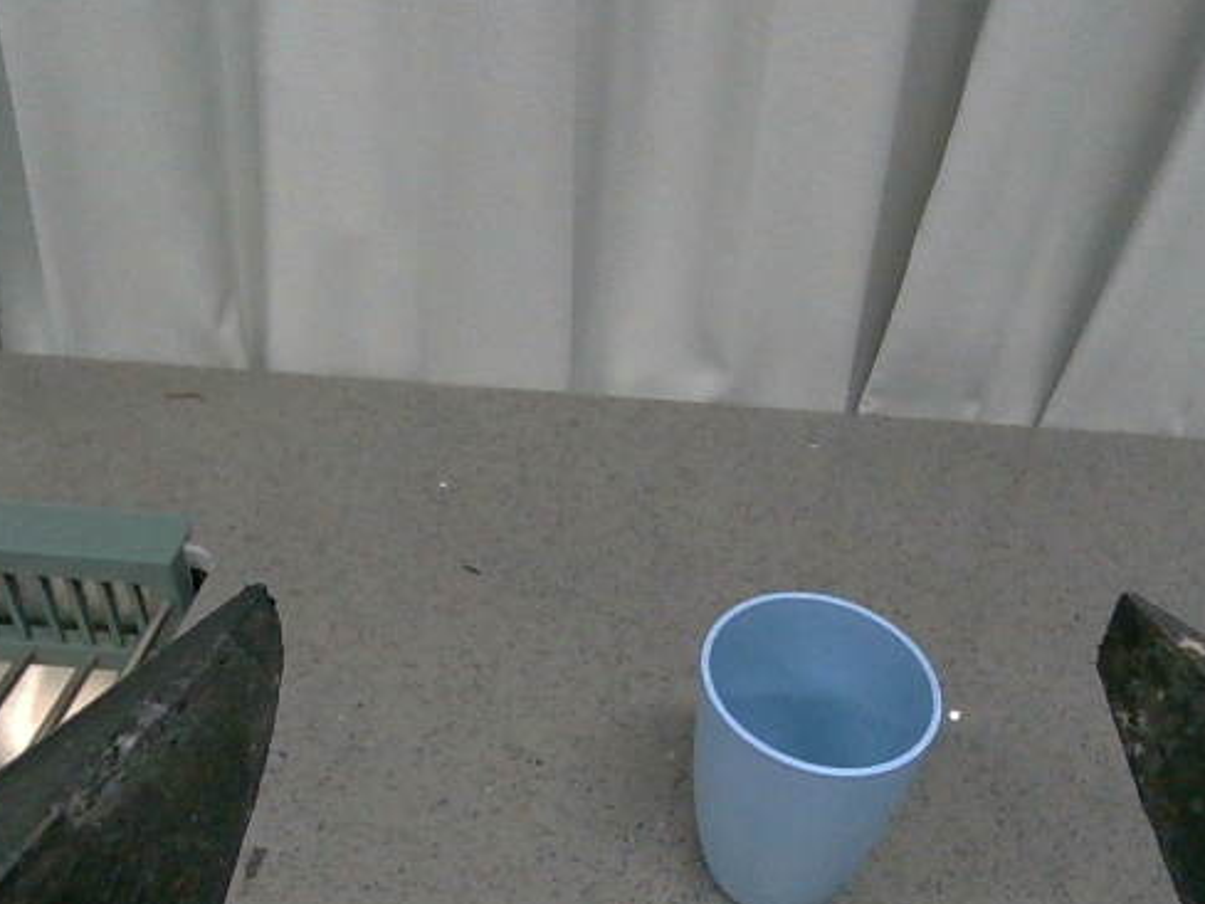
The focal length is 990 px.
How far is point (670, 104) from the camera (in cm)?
55.5
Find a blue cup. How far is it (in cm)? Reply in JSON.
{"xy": [818, 722], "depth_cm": 37.2}
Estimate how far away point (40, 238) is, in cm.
60.4
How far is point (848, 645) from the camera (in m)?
0.357
